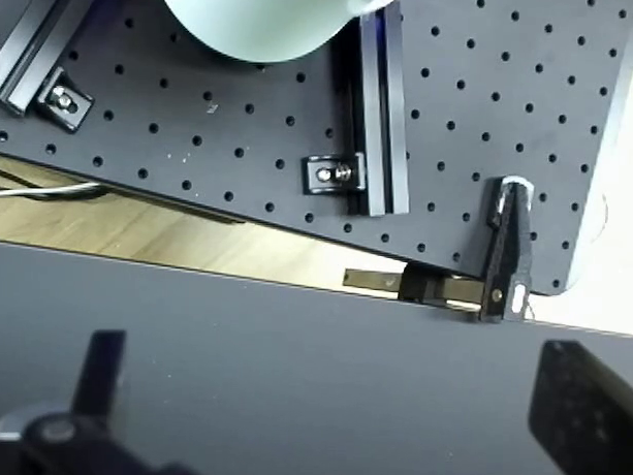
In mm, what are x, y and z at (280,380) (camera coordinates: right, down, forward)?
(-26, 102, 540)

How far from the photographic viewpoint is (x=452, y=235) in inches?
23.11

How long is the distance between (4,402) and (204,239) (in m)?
0.824

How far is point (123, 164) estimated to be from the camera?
48.7 cm

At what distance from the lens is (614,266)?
1.606 m

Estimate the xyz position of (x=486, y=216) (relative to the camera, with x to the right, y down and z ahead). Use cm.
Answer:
(12.4, -1.5, 59.6)

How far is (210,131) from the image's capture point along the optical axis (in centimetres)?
51.1

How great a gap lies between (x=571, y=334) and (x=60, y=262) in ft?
1.281

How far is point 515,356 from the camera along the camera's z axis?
618 millimetres

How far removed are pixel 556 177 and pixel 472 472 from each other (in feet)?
0.778

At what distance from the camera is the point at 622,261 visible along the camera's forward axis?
1611 millimetres

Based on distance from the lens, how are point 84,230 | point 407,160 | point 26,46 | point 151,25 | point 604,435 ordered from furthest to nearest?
point 84,230
point 407,160
point 151,25
point 26,46
point 604,435

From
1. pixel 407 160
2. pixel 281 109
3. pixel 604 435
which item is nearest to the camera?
pixel 604 435

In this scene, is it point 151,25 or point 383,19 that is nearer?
point 151,25

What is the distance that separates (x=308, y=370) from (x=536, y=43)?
0.980 ft

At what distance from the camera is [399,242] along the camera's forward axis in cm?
57.1

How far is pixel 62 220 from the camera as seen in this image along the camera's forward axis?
1196 millimetres

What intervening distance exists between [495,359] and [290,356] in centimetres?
16.9

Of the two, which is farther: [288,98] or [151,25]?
[288,98]

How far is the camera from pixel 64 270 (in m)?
0.475

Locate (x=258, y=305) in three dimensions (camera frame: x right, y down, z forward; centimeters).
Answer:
(-4.1, 4.8, 53.0)

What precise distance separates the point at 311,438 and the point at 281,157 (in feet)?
0.669

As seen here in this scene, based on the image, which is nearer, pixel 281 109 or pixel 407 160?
pixel 281 109
